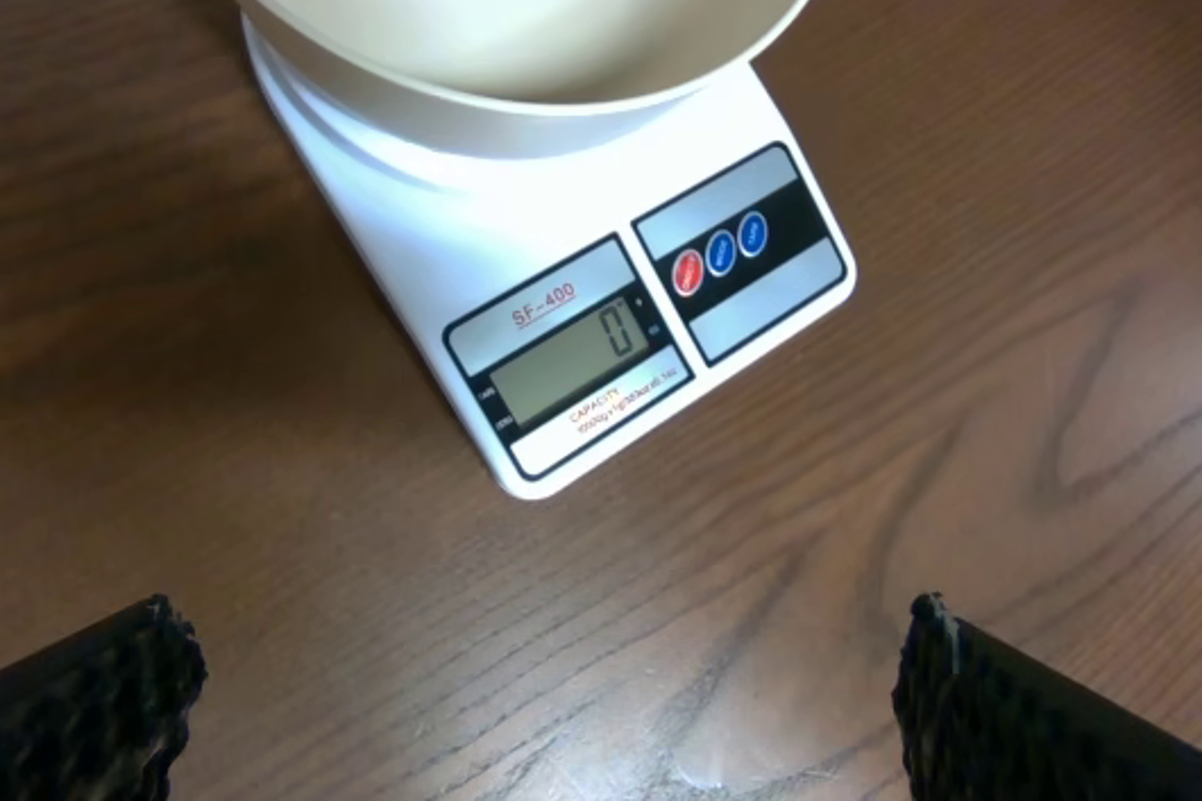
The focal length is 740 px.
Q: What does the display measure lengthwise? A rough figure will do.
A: 2 inches
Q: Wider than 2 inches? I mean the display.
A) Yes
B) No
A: B) No
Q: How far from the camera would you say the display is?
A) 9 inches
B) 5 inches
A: A) 9 inches
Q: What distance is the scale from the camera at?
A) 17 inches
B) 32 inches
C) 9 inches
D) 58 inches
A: C) 9 inches
